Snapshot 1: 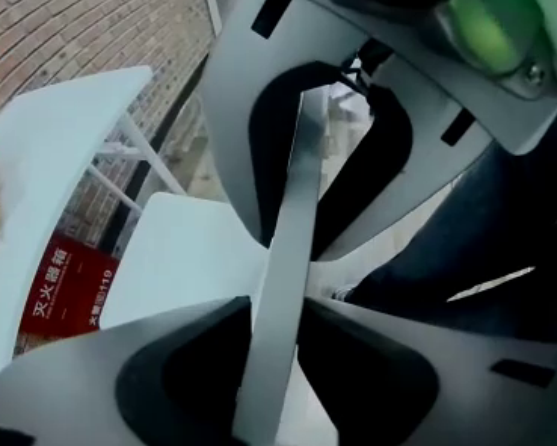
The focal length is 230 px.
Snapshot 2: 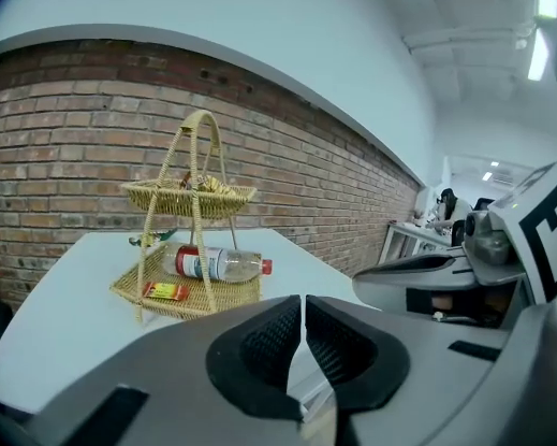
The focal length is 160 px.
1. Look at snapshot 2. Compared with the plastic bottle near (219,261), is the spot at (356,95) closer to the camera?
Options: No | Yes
No
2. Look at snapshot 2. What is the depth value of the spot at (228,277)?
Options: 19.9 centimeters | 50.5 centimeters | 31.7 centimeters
31.7 centimeters
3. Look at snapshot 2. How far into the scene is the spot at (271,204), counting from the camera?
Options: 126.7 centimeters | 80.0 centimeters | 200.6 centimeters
80.0 centimeters
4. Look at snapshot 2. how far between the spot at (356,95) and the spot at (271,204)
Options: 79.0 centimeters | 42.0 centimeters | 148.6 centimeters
79.0 centimeters
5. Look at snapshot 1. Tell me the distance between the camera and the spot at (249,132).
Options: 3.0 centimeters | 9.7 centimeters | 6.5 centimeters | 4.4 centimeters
9.7 centimeters
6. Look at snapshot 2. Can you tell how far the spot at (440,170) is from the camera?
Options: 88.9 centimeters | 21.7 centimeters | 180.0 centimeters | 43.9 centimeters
180.0 centimeters
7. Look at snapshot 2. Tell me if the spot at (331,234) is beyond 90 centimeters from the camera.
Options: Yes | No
Yes
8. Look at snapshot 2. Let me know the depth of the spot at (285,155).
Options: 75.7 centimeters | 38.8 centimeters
75.7 centimeters
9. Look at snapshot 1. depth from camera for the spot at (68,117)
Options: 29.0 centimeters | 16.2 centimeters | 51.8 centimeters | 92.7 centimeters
29.0 centimeters
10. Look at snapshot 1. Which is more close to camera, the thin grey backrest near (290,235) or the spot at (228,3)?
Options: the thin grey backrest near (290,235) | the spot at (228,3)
the thin grey backrest near (290,235)
